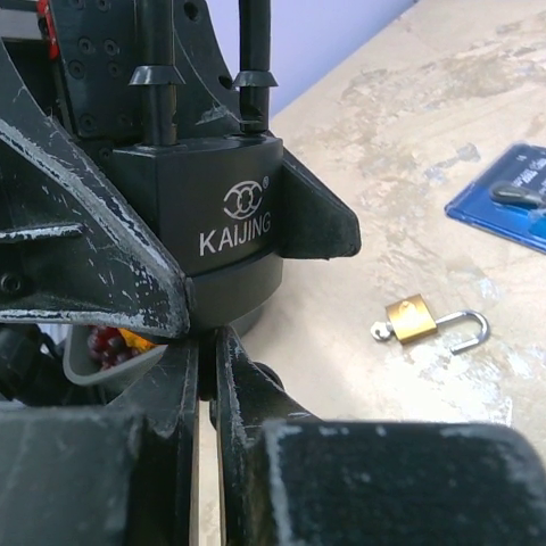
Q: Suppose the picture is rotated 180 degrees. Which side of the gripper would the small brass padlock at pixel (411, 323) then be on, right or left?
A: Left.
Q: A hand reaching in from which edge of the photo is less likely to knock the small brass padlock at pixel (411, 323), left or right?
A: Left.
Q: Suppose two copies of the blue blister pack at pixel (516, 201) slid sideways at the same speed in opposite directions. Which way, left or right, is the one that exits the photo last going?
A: Left.
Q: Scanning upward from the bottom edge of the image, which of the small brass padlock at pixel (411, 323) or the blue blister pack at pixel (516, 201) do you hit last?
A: The blue blister pack.
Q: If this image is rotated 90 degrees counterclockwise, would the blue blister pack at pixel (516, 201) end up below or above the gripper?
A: Above.
